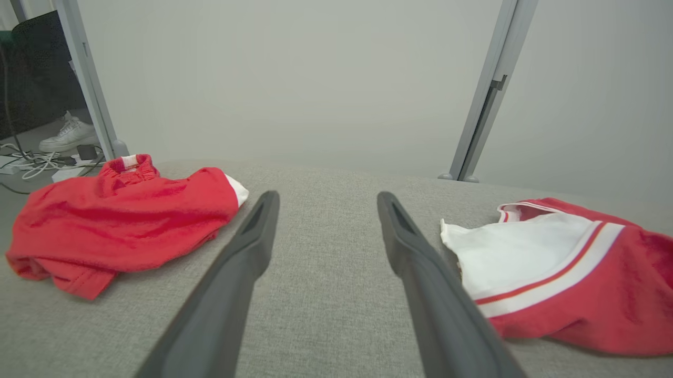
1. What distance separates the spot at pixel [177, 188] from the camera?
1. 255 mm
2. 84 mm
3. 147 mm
1.
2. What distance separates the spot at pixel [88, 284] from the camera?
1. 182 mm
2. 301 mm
1.
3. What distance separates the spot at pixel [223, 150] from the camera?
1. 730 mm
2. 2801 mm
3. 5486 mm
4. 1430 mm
1.
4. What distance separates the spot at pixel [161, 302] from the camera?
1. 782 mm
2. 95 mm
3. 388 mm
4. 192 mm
4.
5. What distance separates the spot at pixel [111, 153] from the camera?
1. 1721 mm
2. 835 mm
2.
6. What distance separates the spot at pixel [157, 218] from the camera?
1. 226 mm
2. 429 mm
1.
